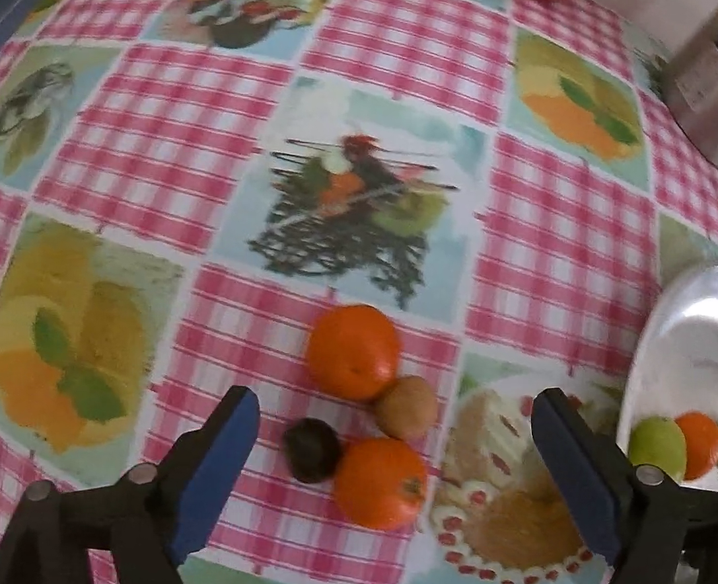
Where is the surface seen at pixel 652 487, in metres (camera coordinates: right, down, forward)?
(0.058, 0.041, 0.059)

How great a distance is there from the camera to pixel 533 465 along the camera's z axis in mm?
168

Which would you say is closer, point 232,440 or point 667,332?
point 232,440

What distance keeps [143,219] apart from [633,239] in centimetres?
27.7

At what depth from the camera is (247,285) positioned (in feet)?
0.580

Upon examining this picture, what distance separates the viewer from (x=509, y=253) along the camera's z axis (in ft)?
0.636

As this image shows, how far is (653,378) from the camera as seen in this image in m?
0.184

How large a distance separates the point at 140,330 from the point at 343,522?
0.122 m

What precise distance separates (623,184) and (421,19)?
17.7 cm

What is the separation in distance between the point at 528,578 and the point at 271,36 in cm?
33.8

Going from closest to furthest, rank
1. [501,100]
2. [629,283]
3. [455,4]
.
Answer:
[629,283]
[501,100]
[455,4]

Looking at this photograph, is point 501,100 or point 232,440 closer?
point 232,440

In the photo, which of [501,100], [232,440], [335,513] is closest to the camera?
[232,440]

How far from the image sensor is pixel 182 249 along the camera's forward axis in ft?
0.582

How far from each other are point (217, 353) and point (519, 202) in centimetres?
16.9

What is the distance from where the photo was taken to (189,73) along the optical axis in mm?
203

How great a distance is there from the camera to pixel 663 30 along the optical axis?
0.278 meters

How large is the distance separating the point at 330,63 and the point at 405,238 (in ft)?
0.390

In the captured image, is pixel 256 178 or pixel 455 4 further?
pixel 455 4

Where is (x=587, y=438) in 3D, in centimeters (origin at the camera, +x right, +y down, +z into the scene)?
(5.1, 3.4, 7.8)

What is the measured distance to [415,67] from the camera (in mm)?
219

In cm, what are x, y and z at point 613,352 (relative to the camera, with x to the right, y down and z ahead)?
(13.7, 3.4, 18.6)

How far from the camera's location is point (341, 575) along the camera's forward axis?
14.6 cm
